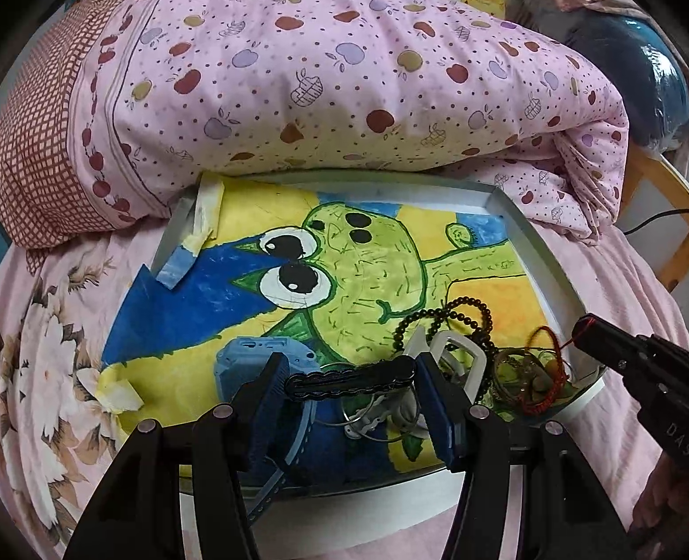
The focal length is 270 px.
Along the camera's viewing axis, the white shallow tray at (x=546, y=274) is 22.6 centimetres out.
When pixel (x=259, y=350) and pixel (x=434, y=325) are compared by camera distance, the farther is pixel (x=434, y=325).
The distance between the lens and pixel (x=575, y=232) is 28.4 centimetres.
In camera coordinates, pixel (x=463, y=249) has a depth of 25.1 centimetres.
